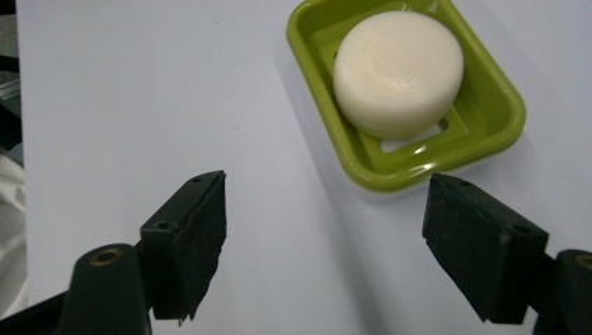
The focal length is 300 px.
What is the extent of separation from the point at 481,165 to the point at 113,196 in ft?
0.759

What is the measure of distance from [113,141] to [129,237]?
2.88 inches

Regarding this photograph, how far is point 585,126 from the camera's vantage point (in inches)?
6.70

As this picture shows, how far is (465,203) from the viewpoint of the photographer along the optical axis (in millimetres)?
77

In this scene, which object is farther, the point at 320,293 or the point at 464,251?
the point at 320,293

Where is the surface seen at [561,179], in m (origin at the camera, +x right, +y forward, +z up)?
(0.144, 0.163, -0.007)

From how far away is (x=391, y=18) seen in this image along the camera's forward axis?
0.158 meters

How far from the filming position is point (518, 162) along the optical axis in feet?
0.556

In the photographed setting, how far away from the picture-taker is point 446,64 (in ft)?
0.477

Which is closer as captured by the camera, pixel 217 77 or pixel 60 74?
pixel 217 77

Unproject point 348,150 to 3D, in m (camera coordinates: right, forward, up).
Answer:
(0.026, 0.150, 0.008)

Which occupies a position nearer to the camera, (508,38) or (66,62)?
(508,38)

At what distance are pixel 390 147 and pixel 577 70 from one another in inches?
4.88

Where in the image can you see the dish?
(513, 110)

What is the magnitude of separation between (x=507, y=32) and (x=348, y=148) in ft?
0.473

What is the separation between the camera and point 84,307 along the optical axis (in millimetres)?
50

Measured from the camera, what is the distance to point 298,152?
0.630 ft

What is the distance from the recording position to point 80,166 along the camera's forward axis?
21.6 cm
